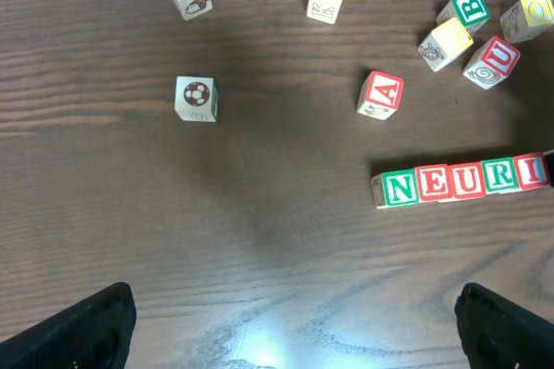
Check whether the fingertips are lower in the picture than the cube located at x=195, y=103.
yes
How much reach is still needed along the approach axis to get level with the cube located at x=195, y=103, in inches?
8.2 in
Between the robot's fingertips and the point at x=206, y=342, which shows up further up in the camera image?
the robot's fingertips
